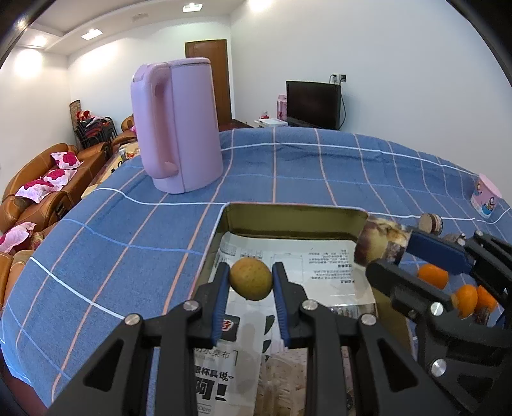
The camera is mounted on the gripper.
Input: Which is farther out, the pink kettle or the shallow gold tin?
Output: the pink kettle
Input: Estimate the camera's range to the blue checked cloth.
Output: roughly 212 mm
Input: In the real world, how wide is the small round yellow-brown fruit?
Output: roughly 26 mm
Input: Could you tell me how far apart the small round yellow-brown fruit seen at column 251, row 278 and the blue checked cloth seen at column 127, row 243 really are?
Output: roughly 191 mm
